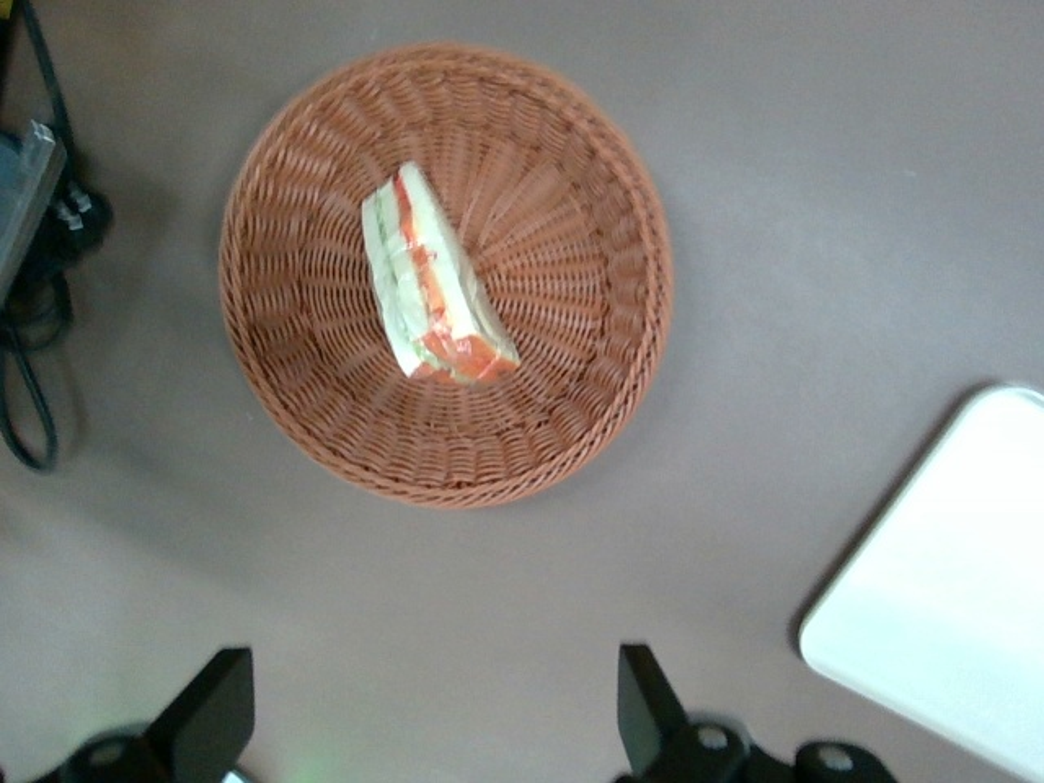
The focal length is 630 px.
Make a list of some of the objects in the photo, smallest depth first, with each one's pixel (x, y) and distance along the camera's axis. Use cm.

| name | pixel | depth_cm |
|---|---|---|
| wrapped sandwich | [439, 320] | 36.0 |
| brown wicker basket | [563, 224] | 43.1 |
| white rectangular tray | [937, 619] | 49.9 |

